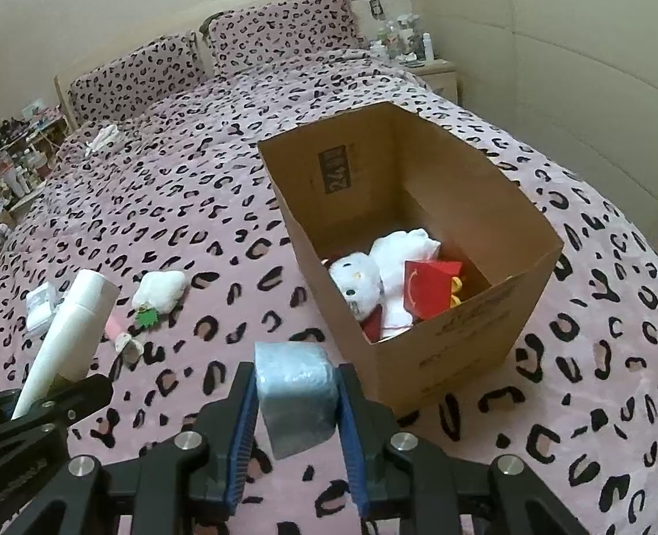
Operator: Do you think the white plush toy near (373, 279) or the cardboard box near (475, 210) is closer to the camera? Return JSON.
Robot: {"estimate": "cardboard box"}
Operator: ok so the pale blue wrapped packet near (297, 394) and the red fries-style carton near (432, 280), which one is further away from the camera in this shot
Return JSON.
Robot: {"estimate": "red fries-style carton"}
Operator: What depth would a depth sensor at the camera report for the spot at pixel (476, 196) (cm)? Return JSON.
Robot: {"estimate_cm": 27.2}
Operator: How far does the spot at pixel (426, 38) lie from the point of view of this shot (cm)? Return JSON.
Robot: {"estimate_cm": 148.4}
